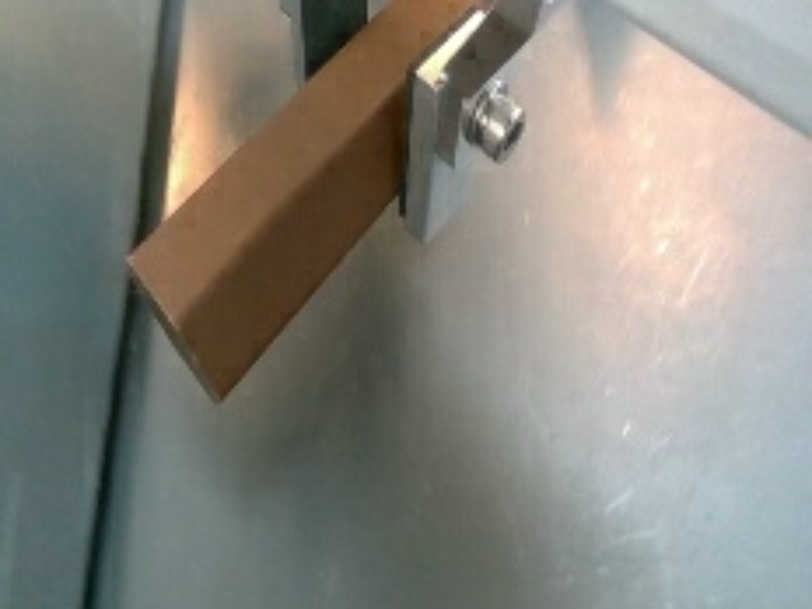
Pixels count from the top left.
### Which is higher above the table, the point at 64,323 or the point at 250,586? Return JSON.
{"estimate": "point at 64,323"}

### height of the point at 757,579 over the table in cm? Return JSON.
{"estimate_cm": 0.0}

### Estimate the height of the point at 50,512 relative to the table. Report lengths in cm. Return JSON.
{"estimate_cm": 1.7}

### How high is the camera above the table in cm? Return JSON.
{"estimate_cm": 14.9}

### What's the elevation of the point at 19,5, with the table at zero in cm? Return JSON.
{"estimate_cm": 4.3}

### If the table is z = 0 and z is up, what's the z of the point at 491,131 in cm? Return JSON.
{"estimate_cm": 7.0}

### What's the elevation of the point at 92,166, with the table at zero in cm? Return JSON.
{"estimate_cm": 2.1}

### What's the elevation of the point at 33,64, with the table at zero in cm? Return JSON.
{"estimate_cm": 3.7}

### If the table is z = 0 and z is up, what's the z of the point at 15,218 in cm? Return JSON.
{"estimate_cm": 3.3}

